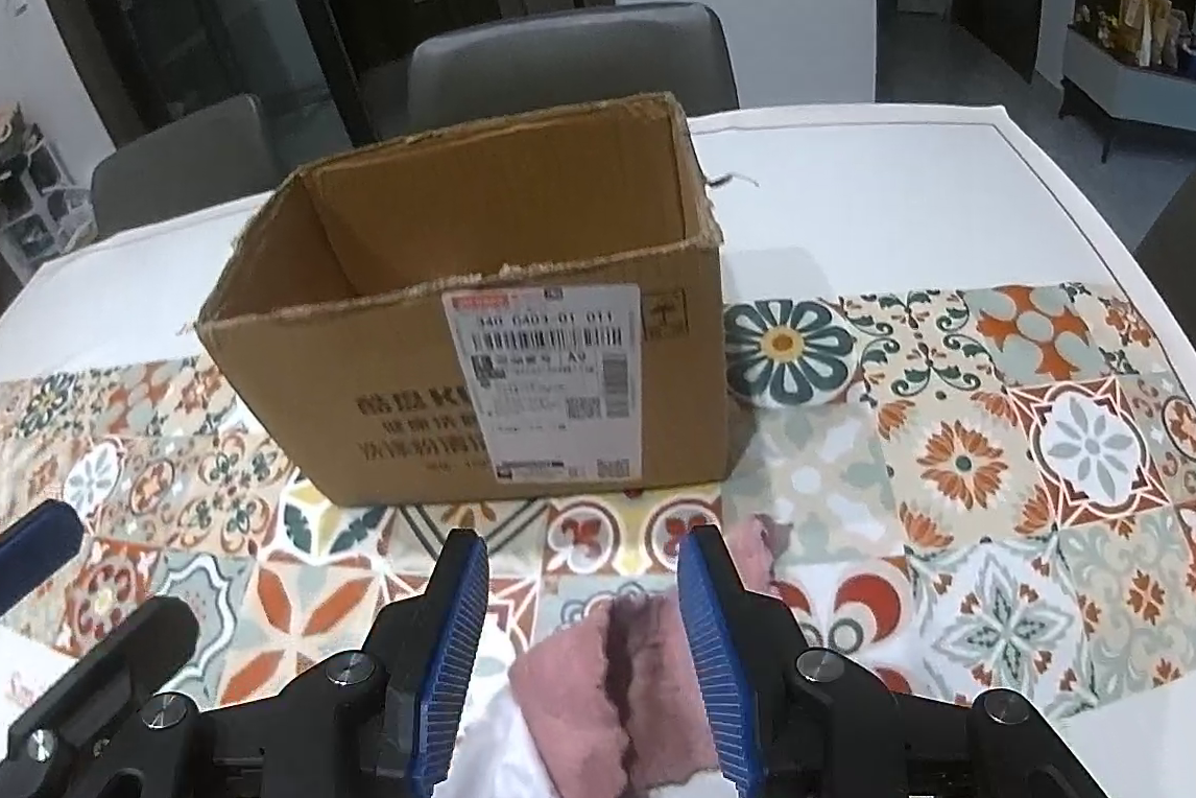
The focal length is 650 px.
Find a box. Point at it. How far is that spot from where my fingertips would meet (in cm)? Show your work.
Where the fingertips would meet: at (585, 553), depth ≈ 12.9 cm
Box: at (556, 242), depth ≈ 38.2 cm
Ahead = object depth − fingertip depth = 38.2 − 12.9 = 25.3 cm
Right of the fingertips ≈ -1.5 cm
Down from the fingertips ≈ -11.7 cm
Total distance = √(ahead² + right² + down²) = √(25.3² + (-1.5)² + (-11.7)²) = 27.9 cm
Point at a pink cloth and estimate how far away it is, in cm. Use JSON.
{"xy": [602, 696], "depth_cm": 22.0}
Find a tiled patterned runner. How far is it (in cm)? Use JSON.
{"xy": [990, 484], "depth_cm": 28.7}
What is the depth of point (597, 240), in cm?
38.0
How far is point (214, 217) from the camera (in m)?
0.70
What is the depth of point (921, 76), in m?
2.18
